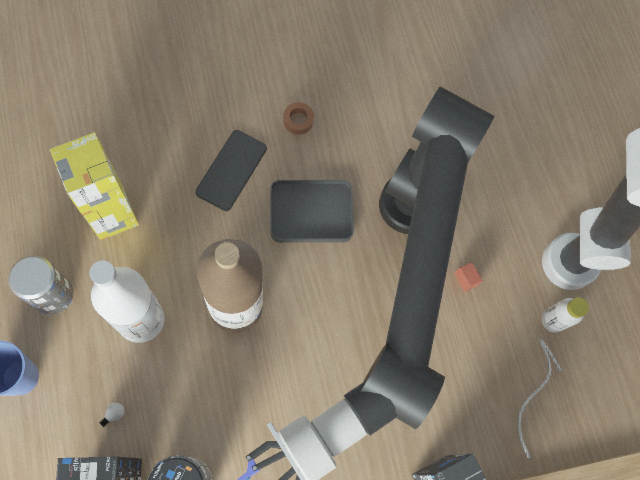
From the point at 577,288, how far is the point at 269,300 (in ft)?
1.71

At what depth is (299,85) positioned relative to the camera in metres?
1.34

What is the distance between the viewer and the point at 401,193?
3.817ft

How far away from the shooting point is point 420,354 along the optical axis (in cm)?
95.4

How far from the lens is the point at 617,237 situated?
3.444 feet

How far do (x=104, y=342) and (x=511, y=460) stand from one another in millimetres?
674

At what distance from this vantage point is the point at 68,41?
1335 mm

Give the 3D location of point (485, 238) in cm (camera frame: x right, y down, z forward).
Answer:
(28.6, -0.3, 128.1)

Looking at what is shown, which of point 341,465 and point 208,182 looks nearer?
point 341,465

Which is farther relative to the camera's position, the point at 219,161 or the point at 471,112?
the point at 219,161

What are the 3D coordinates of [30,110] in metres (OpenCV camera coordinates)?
(-0.504, -0.226, 1.291)

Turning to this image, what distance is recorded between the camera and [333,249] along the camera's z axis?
4.120 ft

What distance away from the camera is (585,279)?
1.24 meters

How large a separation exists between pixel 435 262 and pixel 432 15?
631 mm

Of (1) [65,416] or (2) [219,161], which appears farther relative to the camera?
(2) [219,161]

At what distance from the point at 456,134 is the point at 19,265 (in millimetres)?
656

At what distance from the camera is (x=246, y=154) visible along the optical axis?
4.221ft
